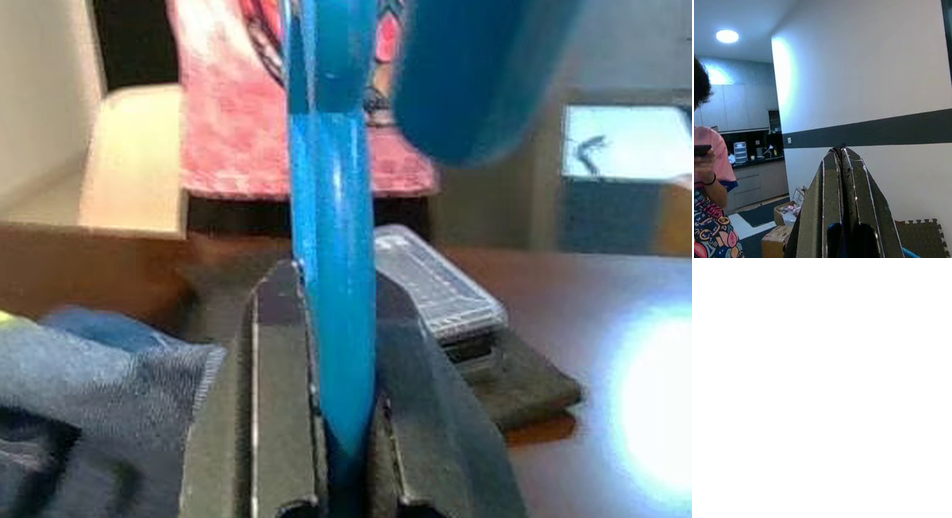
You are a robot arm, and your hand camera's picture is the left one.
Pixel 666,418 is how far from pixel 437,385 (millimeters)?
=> 450 millimeters
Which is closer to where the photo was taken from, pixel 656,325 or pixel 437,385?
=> Pixel 437,385
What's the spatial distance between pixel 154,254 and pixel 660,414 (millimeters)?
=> 495 millimeters
